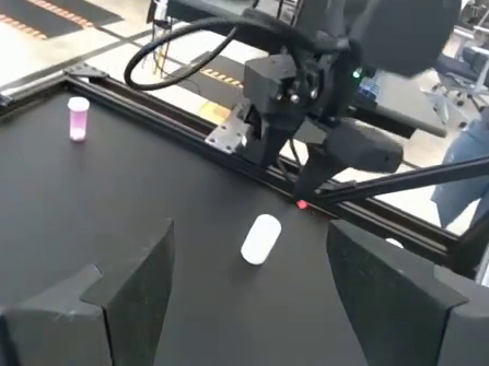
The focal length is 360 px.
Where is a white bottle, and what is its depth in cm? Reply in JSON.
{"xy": [265, 231], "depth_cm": 41.9}
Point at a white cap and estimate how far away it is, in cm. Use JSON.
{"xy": [78, 104], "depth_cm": 50.7}
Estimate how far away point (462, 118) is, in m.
3.57
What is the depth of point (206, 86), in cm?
256.1
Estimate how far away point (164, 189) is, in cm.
50.5
